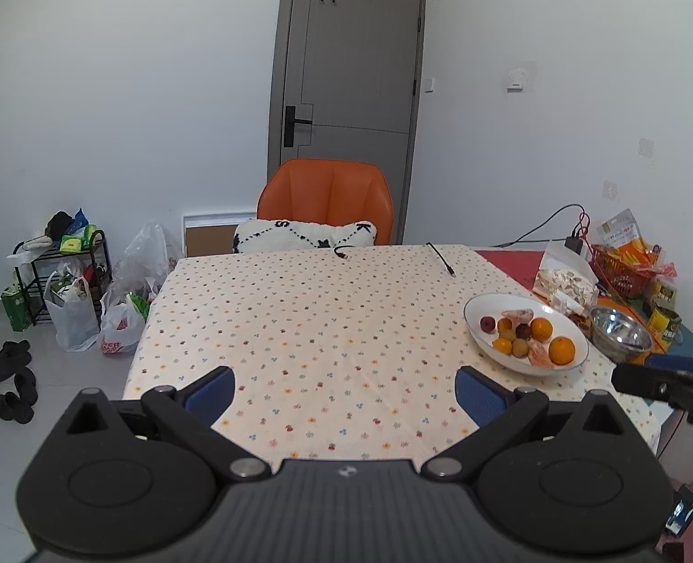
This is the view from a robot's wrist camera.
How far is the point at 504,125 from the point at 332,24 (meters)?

It comes to 1.13 metres.

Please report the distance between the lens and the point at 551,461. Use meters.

The point at 551,461 sits about 0.05 metres away.

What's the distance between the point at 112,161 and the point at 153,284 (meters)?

I'd say 0.76 metres.

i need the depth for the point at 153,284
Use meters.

Roughly 1.57 metres from the viewpoint.

